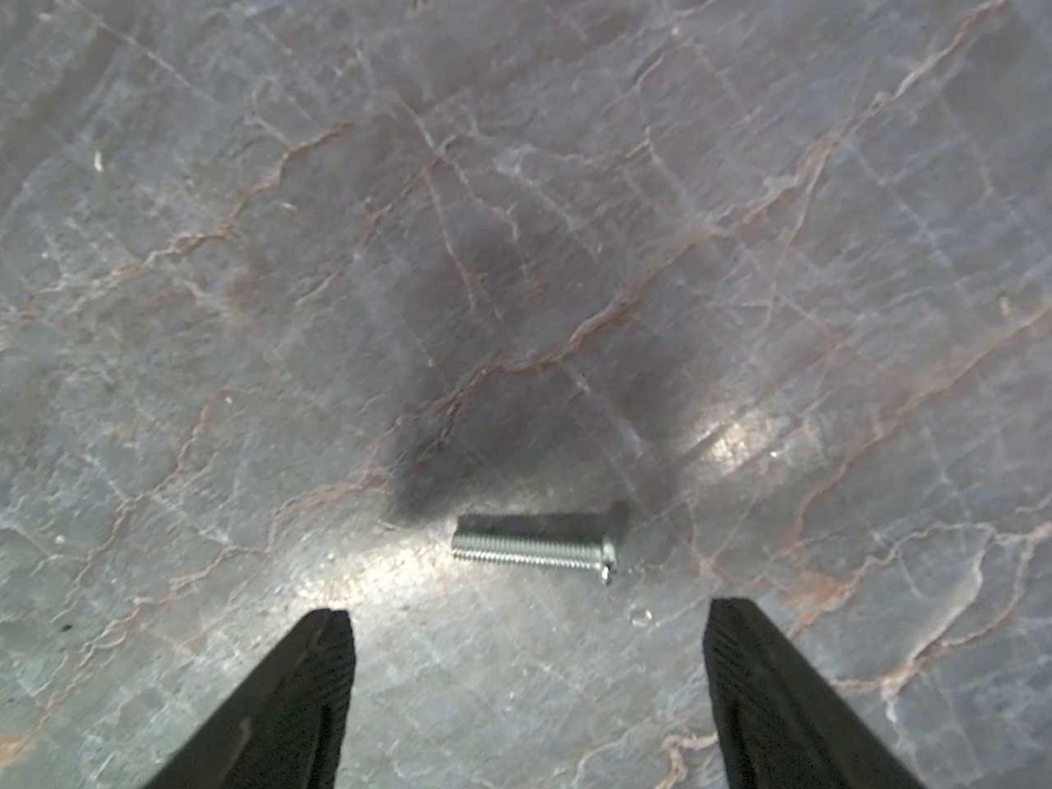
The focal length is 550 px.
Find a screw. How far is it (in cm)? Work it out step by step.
Position in the image: (477, 545)
Edge pixels: (454, 533), (615, 561)
Size in the image = √((615 - 454)² + (561 - 533)²) = 163 px
Real size ≈ 3.4 cm
Depth = focal length × real size / size in the image = 550 × 3.4 / 163 = 11.5 cm
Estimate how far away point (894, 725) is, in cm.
12.2
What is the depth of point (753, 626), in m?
0.084
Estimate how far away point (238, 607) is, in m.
0.122
